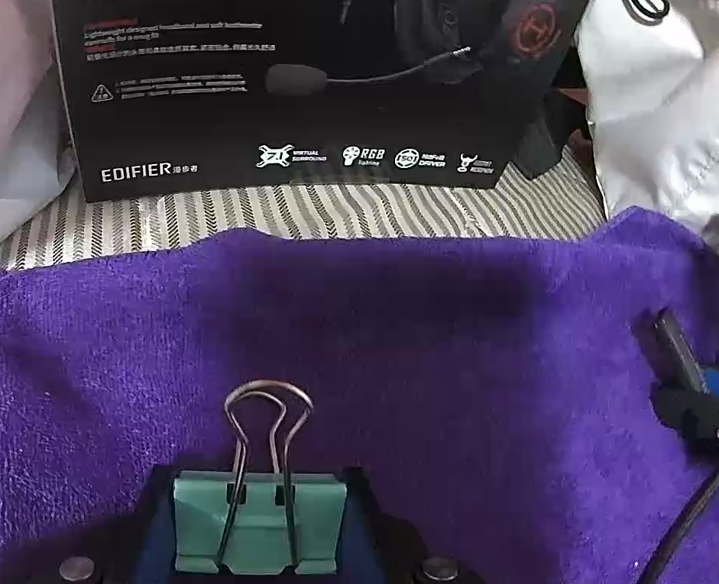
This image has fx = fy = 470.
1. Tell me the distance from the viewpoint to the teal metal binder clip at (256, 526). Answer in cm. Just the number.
9.7
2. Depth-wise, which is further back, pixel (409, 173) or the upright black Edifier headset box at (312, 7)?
pixel (409, 173)
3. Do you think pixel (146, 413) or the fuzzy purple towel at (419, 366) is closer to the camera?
pixel (146, 413)
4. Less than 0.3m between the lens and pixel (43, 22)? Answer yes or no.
Yes
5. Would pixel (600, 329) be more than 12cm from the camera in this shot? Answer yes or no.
Yes
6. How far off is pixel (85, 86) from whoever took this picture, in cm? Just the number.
13.1
